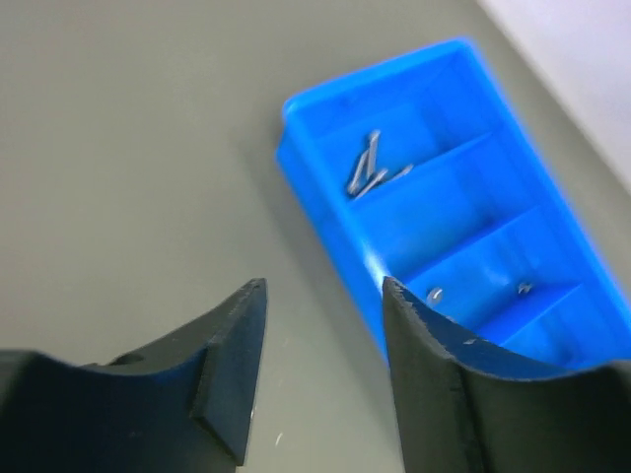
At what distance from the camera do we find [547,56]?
0.499 meters

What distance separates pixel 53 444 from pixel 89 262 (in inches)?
12.55

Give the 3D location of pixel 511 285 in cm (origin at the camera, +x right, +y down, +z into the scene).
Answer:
(19.9, 5.0, 40.1)

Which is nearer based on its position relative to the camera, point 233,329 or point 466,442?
point 466,442

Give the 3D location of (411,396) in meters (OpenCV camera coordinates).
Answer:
(0.022, 0.039, 0.094)

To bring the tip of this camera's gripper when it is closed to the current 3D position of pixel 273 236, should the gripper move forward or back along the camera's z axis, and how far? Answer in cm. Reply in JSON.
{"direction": "forward", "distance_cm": 20.6}

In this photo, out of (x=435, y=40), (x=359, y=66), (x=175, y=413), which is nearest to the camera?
(x=175, y=413)

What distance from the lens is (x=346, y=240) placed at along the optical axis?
0.313m

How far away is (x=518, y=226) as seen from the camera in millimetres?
388

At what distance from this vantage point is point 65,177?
323 mm

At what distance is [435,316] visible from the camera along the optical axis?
10.1 centimetres

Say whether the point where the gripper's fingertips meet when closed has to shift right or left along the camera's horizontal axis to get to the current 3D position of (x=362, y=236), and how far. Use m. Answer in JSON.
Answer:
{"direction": "right", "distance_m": 0.030}

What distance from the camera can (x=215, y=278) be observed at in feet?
1.098

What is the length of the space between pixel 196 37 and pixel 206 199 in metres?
0.169

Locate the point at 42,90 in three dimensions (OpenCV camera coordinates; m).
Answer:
(-0.244, -0.129, 0.334)

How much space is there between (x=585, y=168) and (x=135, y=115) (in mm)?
510

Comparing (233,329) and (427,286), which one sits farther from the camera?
(427,286)

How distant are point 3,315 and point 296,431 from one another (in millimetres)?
247

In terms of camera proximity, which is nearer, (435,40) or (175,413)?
(175,413)

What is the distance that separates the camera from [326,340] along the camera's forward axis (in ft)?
1.135

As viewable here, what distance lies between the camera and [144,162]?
1.121 ft

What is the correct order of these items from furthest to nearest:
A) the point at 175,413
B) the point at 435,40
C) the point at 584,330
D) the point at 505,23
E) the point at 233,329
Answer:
the point at 505,23 → the point at 435,40 → the point at 584,330 → the point at 233,329 → the point at 175,413

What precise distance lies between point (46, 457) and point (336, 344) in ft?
1.054

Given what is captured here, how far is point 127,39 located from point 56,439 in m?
0.416

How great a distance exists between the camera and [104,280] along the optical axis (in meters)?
0.313

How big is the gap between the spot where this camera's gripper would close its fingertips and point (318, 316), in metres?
0.207

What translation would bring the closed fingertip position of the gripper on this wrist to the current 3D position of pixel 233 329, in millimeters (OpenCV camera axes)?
(-22, 4, -54)
